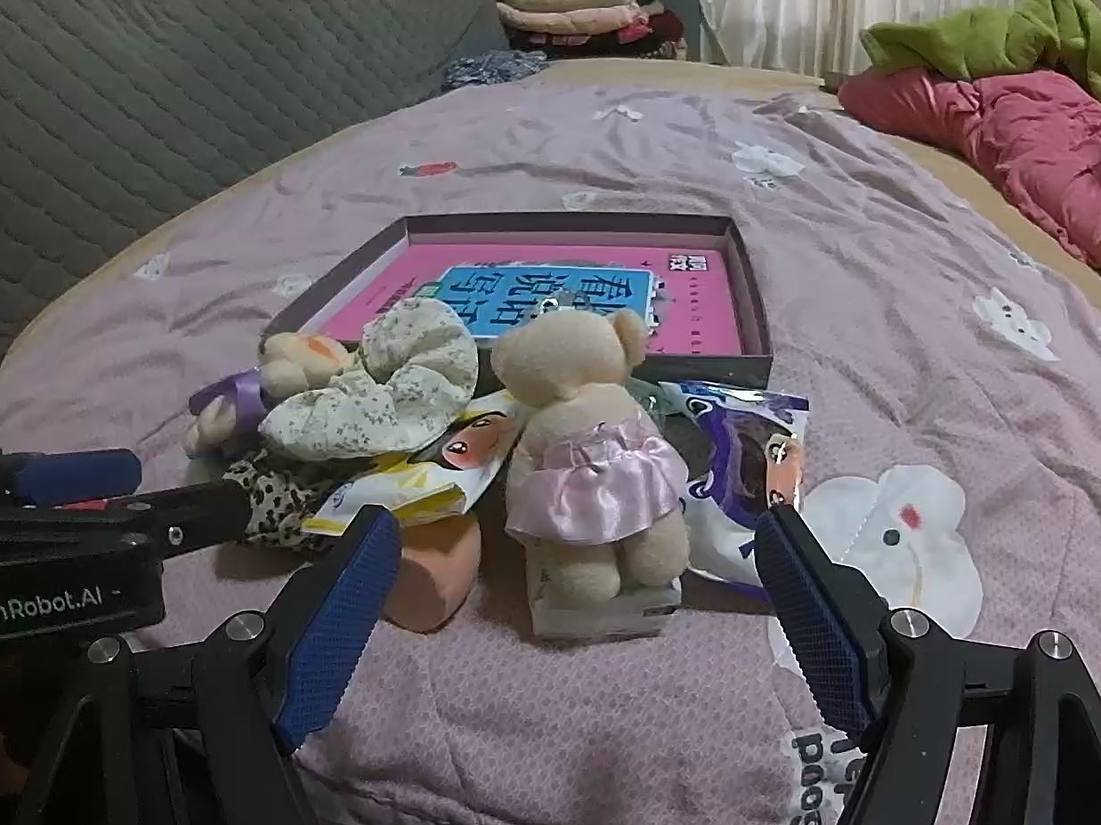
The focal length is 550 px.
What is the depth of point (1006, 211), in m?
0.599
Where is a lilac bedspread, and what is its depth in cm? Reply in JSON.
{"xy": [1004, 468], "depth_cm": 22.8}
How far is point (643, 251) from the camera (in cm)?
46.0
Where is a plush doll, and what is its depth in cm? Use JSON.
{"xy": [594, 480], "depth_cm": 17.8}
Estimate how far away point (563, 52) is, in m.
1.769
